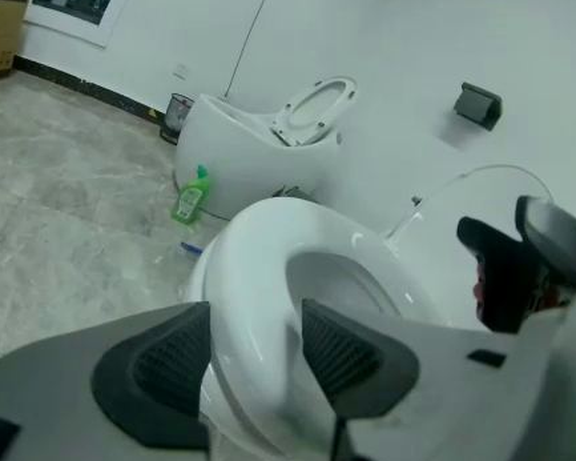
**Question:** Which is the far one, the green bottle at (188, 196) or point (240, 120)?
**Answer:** point (240, 120)

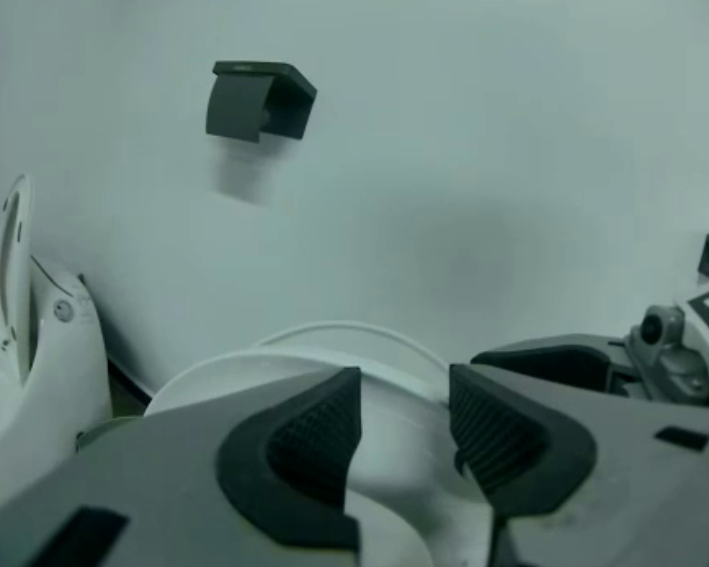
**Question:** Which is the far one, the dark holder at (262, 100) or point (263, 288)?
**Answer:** point (263, 288)

